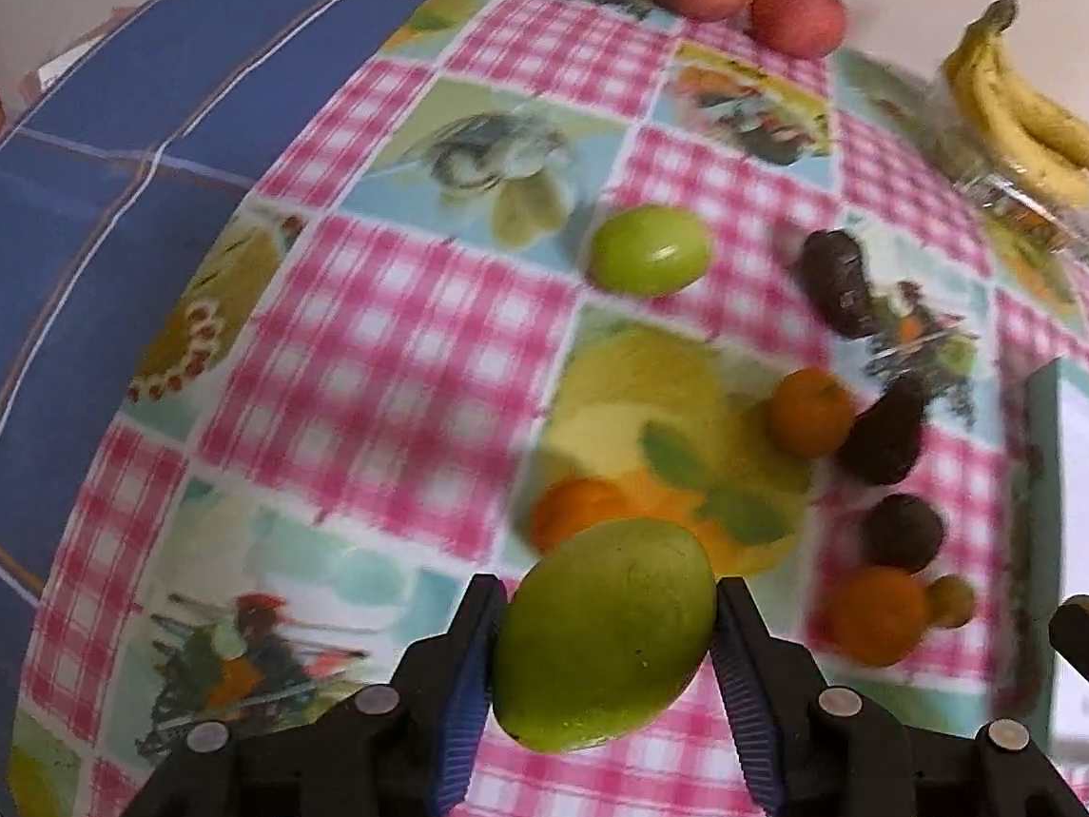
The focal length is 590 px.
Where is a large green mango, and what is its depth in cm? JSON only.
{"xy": [606, 637], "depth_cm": 8.9}
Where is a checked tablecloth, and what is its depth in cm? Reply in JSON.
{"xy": [363, 338], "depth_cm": 21.3}
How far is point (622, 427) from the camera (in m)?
0.222
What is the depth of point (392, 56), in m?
0.277
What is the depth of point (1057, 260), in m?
0.358
